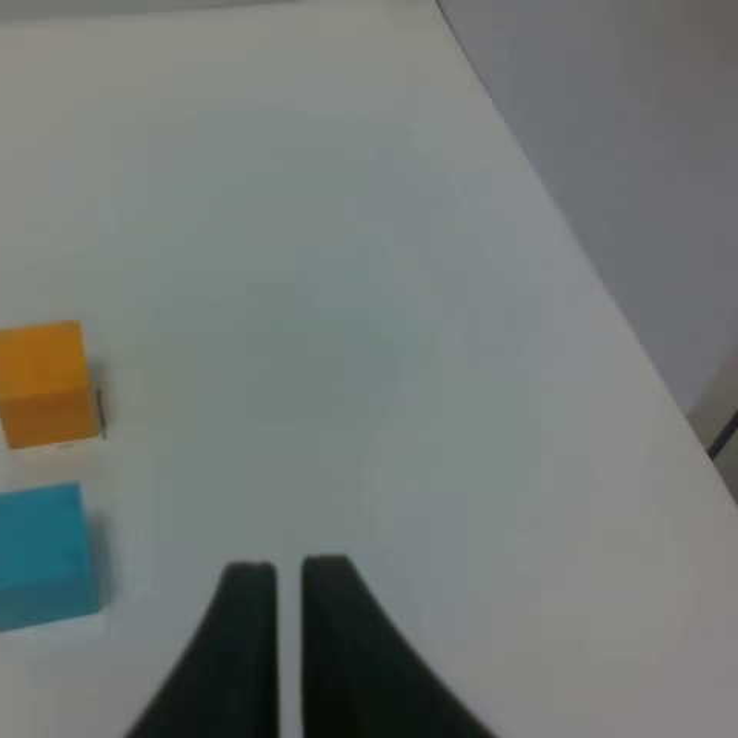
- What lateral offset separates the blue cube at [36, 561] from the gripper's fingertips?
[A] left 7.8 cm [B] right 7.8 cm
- [A]
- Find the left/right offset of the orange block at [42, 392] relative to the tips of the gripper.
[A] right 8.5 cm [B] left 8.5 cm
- [B]
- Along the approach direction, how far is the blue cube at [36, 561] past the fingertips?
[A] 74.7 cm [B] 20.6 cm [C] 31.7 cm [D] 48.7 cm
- [B]
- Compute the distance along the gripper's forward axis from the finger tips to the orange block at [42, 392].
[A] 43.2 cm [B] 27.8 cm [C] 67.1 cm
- [B]
